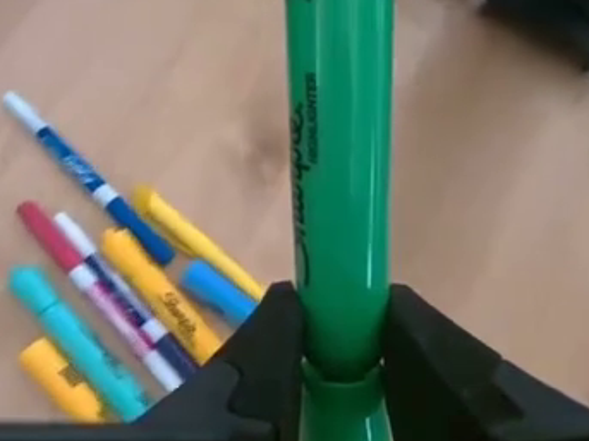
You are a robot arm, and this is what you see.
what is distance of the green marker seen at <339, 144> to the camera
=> Judging by eye, the green marker seen at <339, 144> is 9.1 centimeters from the camera.
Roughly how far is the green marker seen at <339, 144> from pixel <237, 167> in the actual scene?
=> The distance of the green marker seen at <339, 144> from pixel <237, 167> is about 24.0 centimeters.
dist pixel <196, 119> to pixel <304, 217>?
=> Straight-line distance, pixel <196, 119> to pixel <304, 217>: 24.8 centimeters.
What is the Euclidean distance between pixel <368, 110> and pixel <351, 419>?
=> The 3D distance between pixel <368, 110> and pixel <351, 419> comes to 5.4 centimeters.
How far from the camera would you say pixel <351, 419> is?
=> The picture puts pixel <351, 419> at a depth of 9.9 centimeters.
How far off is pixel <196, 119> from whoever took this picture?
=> From where the picture was taken, pixel <196, 119> is about 32.9 centimeters away.
